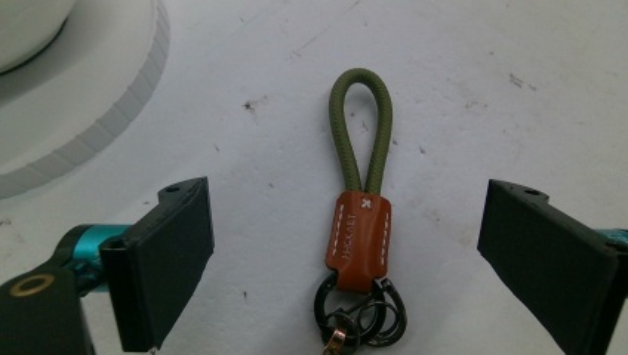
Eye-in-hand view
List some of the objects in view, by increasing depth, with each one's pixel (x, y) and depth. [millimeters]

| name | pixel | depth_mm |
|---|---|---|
| green cord keychain | [357, 250] | 124 |
| white round object | [58, 110] | 140 |

